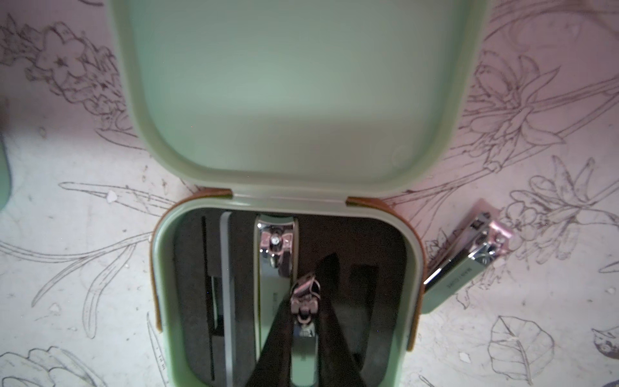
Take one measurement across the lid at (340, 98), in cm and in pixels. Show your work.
Real span ≈ 13.7 cm
Opposite edges: (127, 98), (461, 98)
Span in the image = 461 - 127 = 334 px
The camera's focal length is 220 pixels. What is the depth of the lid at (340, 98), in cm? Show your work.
Depth = focal length · real span / span in the image = 220 · 13.7 / 334 = 9.0 cm
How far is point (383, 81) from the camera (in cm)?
8.6
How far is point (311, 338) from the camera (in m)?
0.090
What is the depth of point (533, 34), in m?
0.082
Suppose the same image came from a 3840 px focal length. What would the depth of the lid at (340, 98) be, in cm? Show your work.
Depth = focal length · real span / span in the image = 3840 · 13.7 / 334 = 157.5 cm
